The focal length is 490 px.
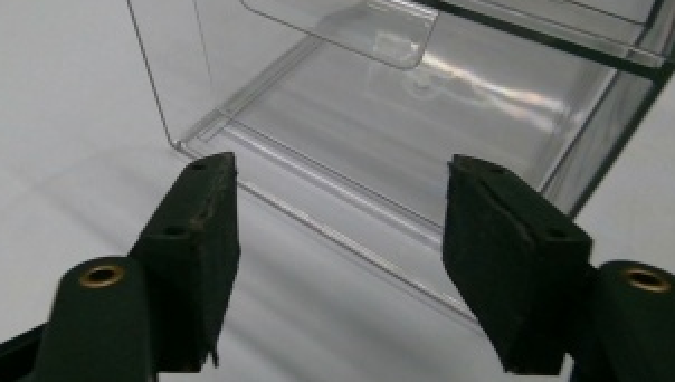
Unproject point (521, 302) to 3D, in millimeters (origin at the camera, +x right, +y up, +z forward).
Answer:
(29, -18, 80)

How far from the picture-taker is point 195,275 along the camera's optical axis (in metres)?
0.072

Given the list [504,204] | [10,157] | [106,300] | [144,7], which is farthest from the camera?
[10,157]

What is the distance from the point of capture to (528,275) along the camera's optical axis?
7.8cm

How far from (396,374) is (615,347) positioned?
0.112 m

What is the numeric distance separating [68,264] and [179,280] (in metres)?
0.139

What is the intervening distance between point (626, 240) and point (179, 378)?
181mm

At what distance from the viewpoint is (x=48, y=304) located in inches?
6.82

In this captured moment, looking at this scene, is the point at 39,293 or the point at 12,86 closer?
the point at 39,293

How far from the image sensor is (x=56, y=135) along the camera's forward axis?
226 millimetres

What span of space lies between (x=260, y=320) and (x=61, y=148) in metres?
0.131

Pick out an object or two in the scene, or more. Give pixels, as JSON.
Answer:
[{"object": "curved handle", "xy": [334, 10]}]

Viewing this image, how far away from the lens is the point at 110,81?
0.826ft

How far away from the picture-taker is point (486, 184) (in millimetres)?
94

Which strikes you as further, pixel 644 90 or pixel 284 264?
pixel 284 264

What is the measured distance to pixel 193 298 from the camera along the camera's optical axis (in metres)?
0.073

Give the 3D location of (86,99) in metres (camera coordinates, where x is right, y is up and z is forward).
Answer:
(-0.131, 0.048, 0.243)

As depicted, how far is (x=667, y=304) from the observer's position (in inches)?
2.68
